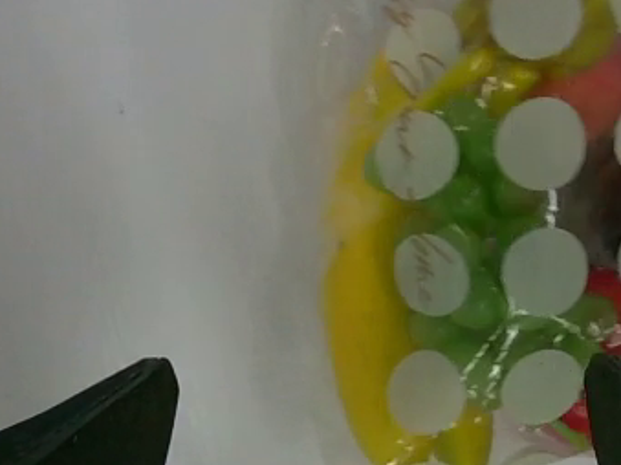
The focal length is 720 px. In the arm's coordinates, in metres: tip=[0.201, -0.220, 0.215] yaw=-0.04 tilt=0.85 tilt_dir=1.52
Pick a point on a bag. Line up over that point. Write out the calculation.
Bag: at (561, 189)
Going straight down, the gripper lands at: (378, 331)
Error right in the picture ≈ 0.060 m
Error up in the picture ≈ 0.048 m
Picture right, in the arm's axes = (cos(yaw), sin(yaw)) = (cos(-0.04), sin(-0.04)) = (0.999, -0.040)
Picture up, in the arm's axes = (-sin(yaw), cos(yaw)) = (0.040, 0.999)
Move = error right × picture right + error up × picture up = 0.060 × (0.999, -0.040) + 0.048 × (0.040, 0.999) = (0.062, 0.046) m
Target = tip + move = (0.201, -0.220) + (0.062, 0.046) = (0.263, -0.174) m
Length of the move = √(0.062² + 0.046²) = 0.077 m
Lined up already (within 0.02 m)? 0.077 ≥ 0.02, so no
